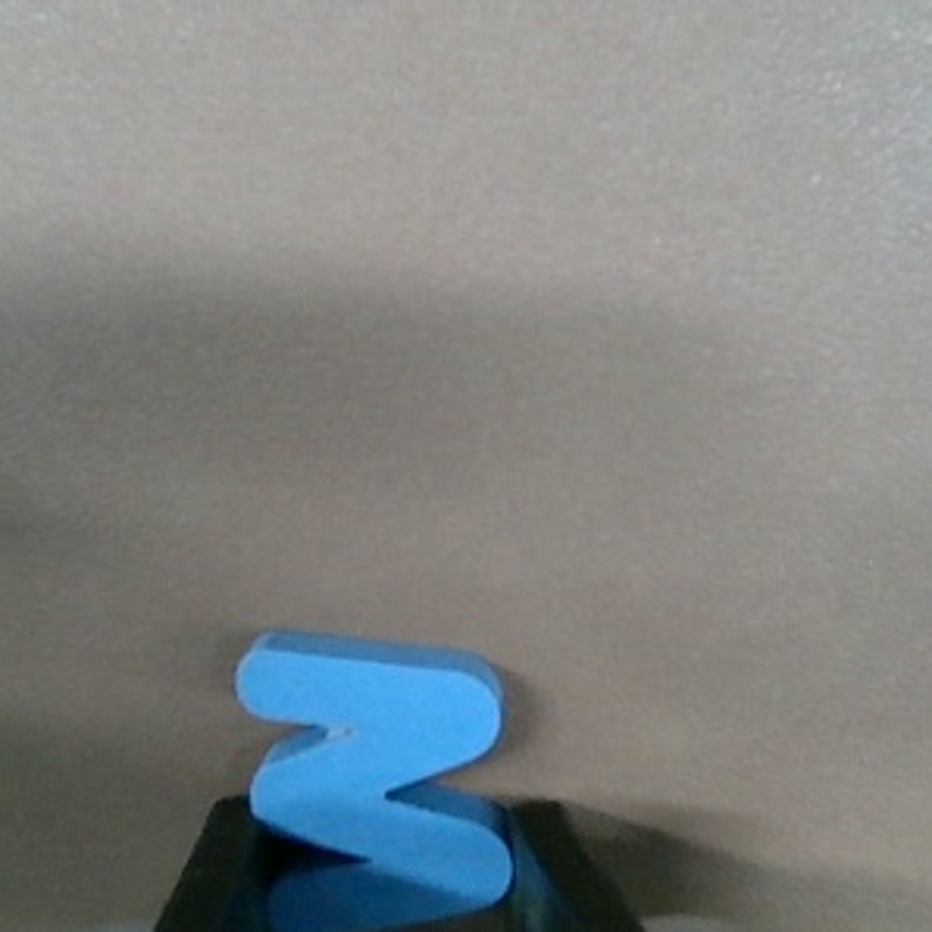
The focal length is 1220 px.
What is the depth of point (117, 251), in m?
0.147
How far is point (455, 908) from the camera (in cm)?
14.4
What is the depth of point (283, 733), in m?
0.154
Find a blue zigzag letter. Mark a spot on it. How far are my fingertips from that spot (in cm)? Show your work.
Where the fingertips would meet: pixel (400, 858), depth ≈ 16.4 cm
Blue zigzag letter: pixel (398, 711), depth ≈ 14.0 cm
Forward = object depth - fingertip depth = 14.0 - 16.4 = -2.4 cm
Right of the fingertips ≈ 0.1 cm
Down from the fingertips ≈ -2.6 cm
Total distance = √(forward² + right² + down²) = √((-2.4)² + 0.1² + (-2.6)²) = 3.5 cm
